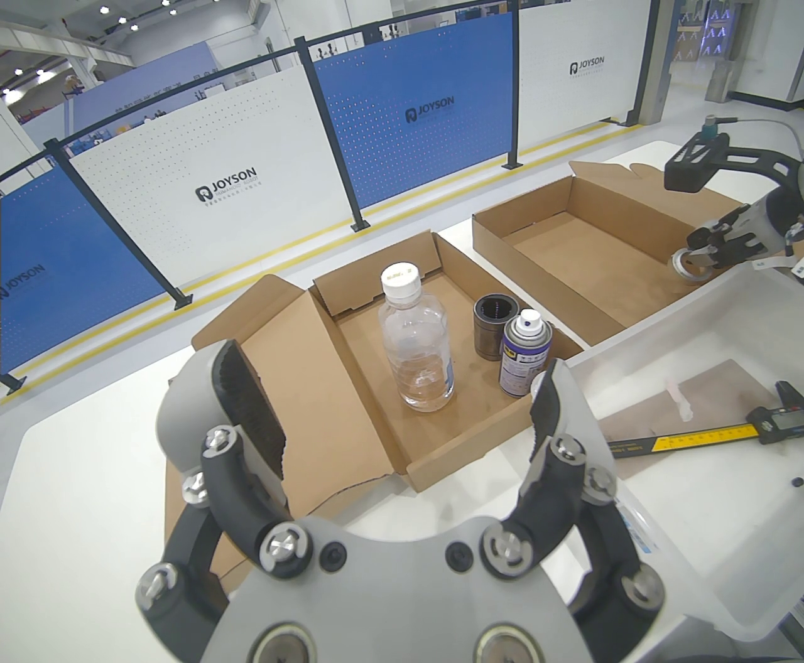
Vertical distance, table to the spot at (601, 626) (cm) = 24.3
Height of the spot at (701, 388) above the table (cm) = 0.0
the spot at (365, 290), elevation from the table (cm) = 2.7
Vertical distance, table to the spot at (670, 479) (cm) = 0.0
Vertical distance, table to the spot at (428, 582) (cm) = 25.5
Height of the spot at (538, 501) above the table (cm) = 24.3
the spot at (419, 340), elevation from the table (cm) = 12.8
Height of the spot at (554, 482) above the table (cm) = 24.1
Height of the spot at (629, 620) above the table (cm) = 24.2
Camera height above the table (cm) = 32.5
